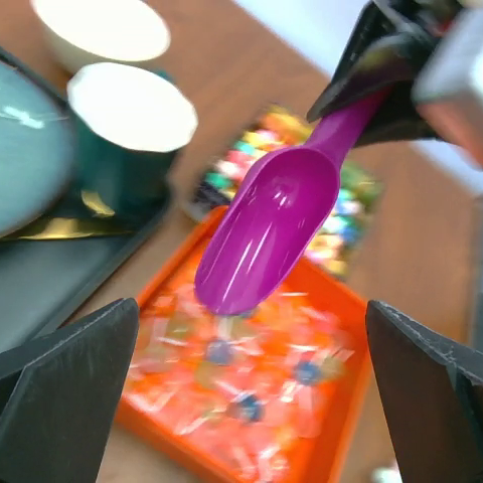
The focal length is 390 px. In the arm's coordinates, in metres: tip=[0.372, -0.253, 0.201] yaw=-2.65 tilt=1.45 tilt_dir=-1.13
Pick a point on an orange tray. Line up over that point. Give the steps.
Orange tray: pixel (319, 458)
Where the gripper would land: (154, 406)
Gap right in the picture ≈ 0.130 m
Gap up in the picture ≈ -0.031 m
Picture right, in the arm's axes = (cos(yaw), sin(yaw)) = (cos(-2.65), sin(-2.65)) = (-0.882, -0.472)
Picture up, in the arm's axes = (-sin(yaw), cos(yaw)) = (0.472, -0.882)
Move = gap right × picture right + gap up × picture up = 0.130 × (-0.882, -0.472) + (-0.031) × (0.472, -0.882) = (-0.129, -0.034) m
Goal = tip + move = (0.372, -0.253) + (-0.129, -0.034) = (0.243, -0.287) m
Length of the move = √((-0.129)² + (-0.034)²) = 0.133 m
Lined up before moving (within 0.02 m)? 0.133 ≥ 0.02, so no
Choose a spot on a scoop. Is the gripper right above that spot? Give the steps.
Scoop: pixel (285, 198)
Where the gripper would land: (154, 406)
Gap right in the picture ≈ 0.039 m
Gap up in the picture ≈ 0.104 m
Picture right, in the arm's axes = (cos(yaw), sin(yaw)) = (cos(-2.65), sin(-2.65)) = (-0.882, -0.472)
Picture up, in the arm's axes = (-sin(yaw), cos(yaw)) = (0.472, -0.882)
Move = gap right × picture right + gap up × picture up = 0.039 × (-0.882, -0.472) + 0.104 × (0.472, -0.882) = (0.015, -0.110) m
Goal = tip + move = (0.372, -0.253) + (0.015, -0.110) = (0.387, -0.363) m
Length of the move = √(0.015² + (-0.110)²) = 0.111 m
Lined up (within 0.02 m)? 0.111 ≥ 0.02, so no
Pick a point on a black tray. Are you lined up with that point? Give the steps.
Black tray: pixel (10, 291)
Where the gripper would land: (154, 406)
Gap right in the picture ≈ -0.117 m
Gap up in the picture ≈ 0.068 m
Picture right, in the arm's axes = (cos(yaw), sin(yaw)) = (cos(-2.65), sin(-2.65)) = (-0.882, -0.472)
Picture up, in the arm's axes = (-sin(yaw), cos(yaw)) = (0.472, -0.882)
Move = gap right × picture right + gap up × picture up = -0.117 × (-0.882, -0.472) + 0.068 × (0.472, -0.882) = (0.135, -0.005) m
Goal = tip + move = (0.372, -0.253) + (0.135, -0.005) = (0.507, -0.258) m
Length of the move = √(0.135² + (-0.005)²) = 0.135 m
Lined up (within 0.02 m)? 0.135 ≥ 0.02, so no
